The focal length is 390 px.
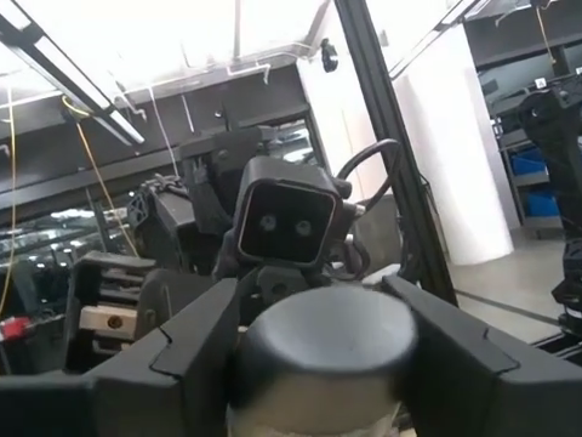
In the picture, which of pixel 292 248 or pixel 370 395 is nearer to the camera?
pixel 370 395

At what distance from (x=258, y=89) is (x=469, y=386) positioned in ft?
15.540

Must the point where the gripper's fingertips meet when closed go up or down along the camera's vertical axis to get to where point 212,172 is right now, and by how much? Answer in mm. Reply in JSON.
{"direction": "up", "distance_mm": 48}

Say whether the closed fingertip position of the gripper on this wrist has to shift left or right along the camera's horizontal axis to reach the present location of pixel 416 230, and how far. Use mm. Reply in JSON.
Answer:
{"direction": "right", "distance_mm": 178}

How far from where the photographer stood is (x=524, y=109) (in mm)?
627

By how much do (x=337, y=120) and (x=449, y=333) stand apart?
457.1 centimetres

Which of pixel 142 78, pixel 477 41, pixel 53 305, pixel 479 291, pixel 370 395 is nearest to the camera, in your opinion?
pixel 370 395

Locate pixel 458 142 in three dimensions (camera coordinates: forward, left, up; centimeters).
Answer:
(424.4, -178.3, 80.6)

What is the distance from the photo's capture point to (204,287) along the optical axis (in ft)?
0.551

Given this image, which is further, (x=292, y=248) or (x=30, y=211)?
(x=30, y=211)

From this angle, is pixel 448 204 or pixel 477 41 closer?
pixel 448 204

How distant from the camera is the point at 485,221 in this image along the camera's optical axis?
4.205 metres

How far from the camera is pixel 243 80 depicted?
451.9cm

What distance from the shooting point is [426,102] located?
168.71 inches

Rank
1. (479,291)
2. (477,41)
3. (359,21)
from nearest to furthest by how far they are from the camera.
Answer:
(359,21), (479,291), (477,41)

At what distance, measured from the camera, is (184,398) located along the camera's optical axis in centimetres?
5.9

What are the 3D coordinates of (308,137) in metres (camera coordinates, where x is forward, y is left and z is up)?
(4.576, -0.197, 0.931)

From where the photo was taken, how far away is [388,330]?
3.01 inches

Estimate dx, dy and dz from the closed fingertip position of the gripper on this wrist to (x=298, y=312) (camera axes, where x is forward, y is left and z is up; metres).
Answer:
(-0.029, 0.005, 0.001)

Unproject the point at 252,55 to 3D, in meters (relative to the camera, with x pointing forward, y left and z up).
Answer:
(4.067, 0.401, 1.688)

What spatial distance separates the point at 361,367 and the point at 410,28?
15.467ft

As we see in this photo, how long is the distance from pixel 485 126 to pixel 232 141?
5002mm

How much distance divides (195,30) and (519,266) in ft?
12.173

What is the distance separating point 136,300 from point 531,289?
364.6cm

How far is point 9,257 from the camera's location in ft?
13.499

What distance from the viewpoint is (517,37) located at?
16.066 feet

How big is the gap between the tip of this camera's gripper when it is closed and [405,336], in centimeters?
3.7
